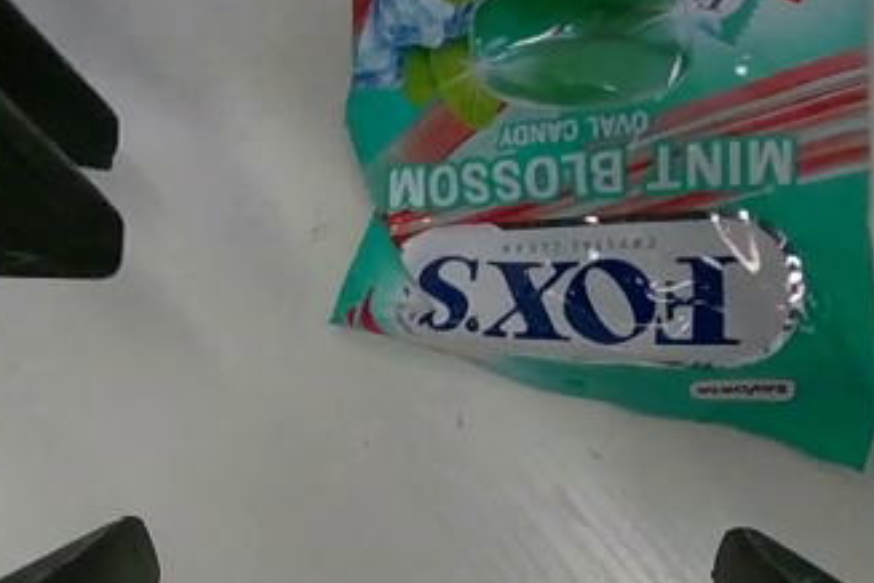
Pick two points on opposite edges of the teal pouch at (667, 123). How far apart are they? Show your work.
Actual span ~ 12.3 cm
Edge pixels: (348, 123), (867, 123)
Span in pixels = 867 - 348 = 519 px
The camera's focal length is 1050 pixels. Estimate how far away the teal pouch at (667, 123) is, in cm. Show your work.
Depth = focal length * actual span / span in pixels = 1050 * 12.3 / 519 = 24.9 cm
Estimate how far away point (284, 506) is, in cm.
30.1
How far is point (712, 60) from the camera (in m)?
0.225
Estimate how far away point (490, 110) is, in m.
0.245
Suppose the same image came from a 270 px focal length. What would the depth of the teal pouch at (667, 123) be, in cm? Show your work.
Depth = focal length * actual span / span in pixels = 270 * 12.3 / 519 = 6.4 cm
